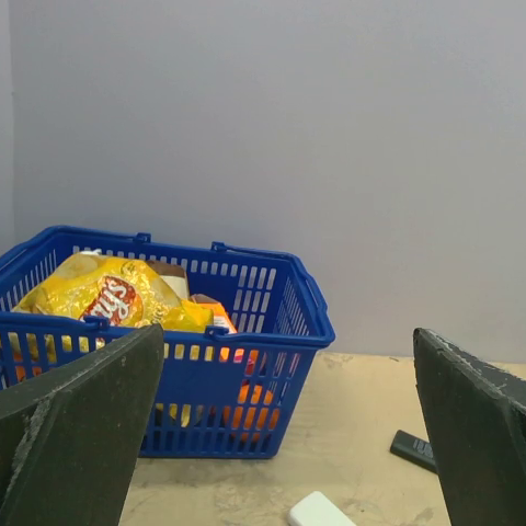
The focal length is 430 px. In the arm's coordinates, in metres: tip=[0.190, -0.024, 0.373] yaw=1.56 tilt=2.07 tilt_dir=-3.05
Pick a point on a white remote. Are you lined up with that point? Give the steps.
White remote: at (315, 510)
Spot straight below the gripper: below the image
Error right in the image ≈ 0.081 m
Error up in the image ≈ 0.237 m
Image right, in the arm's axes = (cos(yaw), sin(yaw)) = (cos(1.56), sin(1.56)) = (0.011, 1.000)
Image up, in the arm's axes = (-sin(yaw), cos(yaw)) = (-1.000, 0.011)
Move = error right * image right + error up * image up = 0.081 * (0.011, 1.000) + 0.237 * (-1.000, 0.011) = (-0.236, 0.084) m
Goal = tip + move = (0.190, -0.024) + (-0.236, 0.084) = (-0.046, 0.060) m
Length of the move = sqrt((-0.236)^2 + 0.084^2) = 0.251 m
Lined up (within 0.02 m)? 0.251 >= 0.02, so no
